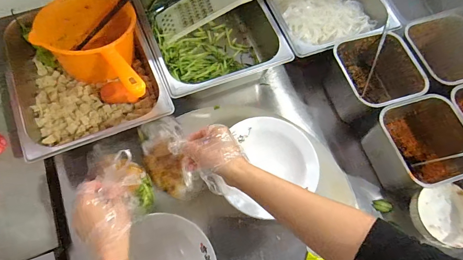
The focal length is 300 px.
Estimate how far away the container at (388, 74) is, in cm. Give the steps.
Opposite edges: (363, 36), (397, 103)
Physical size: about 15.8 cm
Size in pixels = sqrt((397 - 363)^2 + (103 - 36)^2) = 75 px
Distance = focal length * physical size / size in pixels = 300 * 15.8 / 75 = 63.2 cm
